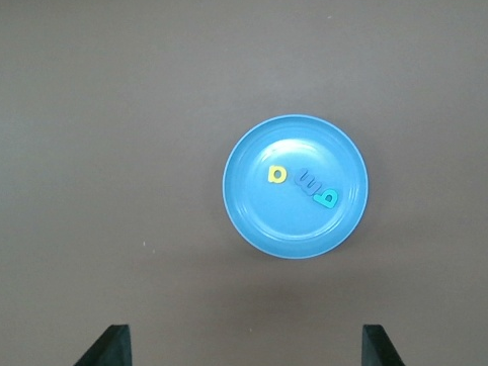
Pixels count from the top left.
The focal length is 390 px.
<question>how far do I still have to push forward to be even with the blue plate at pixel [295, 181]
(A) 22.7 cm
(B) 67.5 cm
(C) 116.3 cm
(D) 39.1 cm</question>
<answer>(D) 39.1 cm</answer>
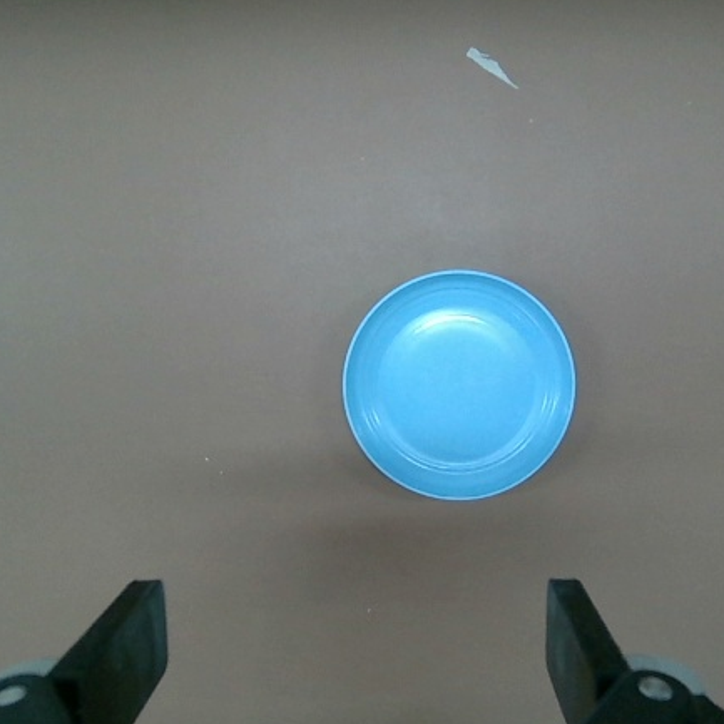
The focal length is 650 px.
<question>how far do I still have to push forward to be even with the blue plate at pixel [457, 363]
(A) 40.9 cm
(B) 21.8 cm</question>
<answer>(A) 40.9 cm</answer>
